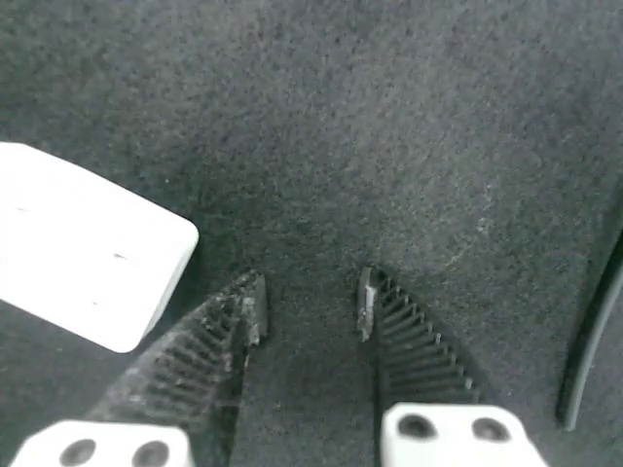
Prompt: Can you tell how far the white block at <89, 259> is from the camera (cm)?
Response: Its depth is about 9.5 centimetres.

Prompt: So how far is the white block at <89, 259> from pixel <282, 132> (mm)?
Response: I get 53 millimetres.

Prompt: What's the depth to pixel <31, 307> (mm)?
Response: About 95 millimetres.

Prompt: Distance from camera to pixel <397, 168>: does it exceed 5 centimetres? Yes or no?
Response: yes

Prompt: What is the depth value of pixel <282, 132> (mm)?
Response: About 110 millimetres.

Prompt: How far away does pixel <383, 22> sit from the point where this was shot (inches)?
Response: It's about 4.2 inches away.

